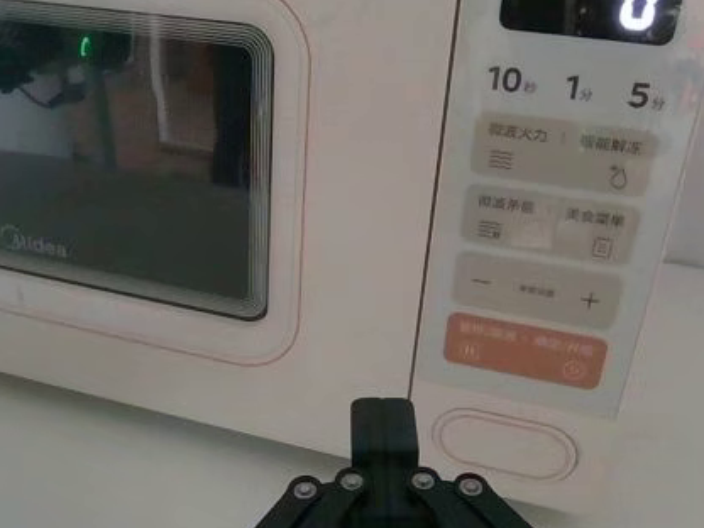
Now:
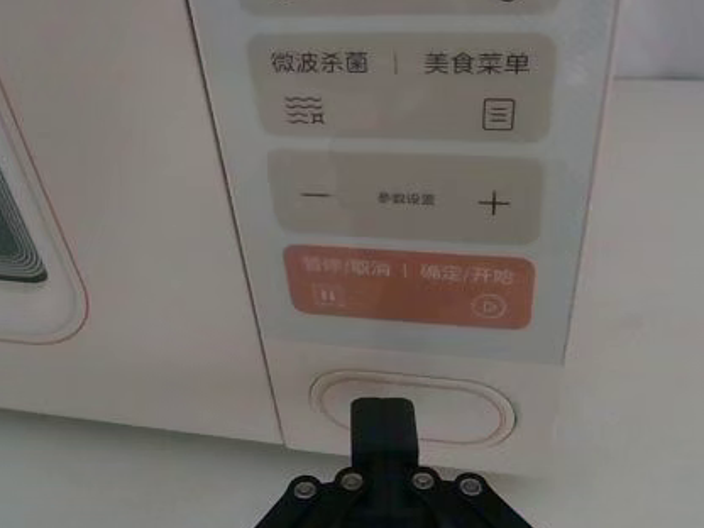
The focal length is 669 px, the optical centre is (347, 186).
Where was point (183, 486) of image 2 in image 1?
hidden
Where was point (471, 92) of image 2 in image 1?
[588, 233]
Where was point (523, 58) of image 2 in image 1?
[621, 218]
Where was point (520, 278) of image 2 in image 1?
[597, 352]
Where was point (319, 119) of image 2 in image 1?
[496, 235]
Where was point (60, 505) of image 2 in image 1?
[223, 495]
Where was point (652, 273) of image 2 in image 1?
[660, 399]
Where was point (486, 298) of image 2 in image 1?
[573, 364]
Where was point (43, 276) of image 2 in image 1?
[260, 317]
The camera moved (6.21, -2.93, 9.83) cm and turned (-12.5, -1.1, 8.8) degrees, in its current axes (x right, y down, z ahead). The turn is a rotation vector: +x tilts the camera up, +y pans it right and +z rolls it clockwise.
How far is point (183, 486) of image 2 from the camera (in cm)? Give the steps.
Same point in image 1: hidden, so can't triangulate
Estimated depth ~ 22.0 cm
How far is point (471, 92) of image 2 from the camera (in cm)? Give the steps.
Same point in image 1: (588, 233)
Lens distortion: small
Corrected for the turn = (588, 233) rotated by (12.5, 1.1, -8.8) degrees = (599, 47)
Disparity in x = 599 - 471 = 128 px
Pixels from centre = 599 - 347 = 252 px
Depth = (focal length * move right - pixels from centre * move ahead) / disparity = (669 * 6.21 - 252 * 9.83) / 128 = (4154.49 - 2477.16) / 128 = 1677.33 / 128 = 13.1 cm
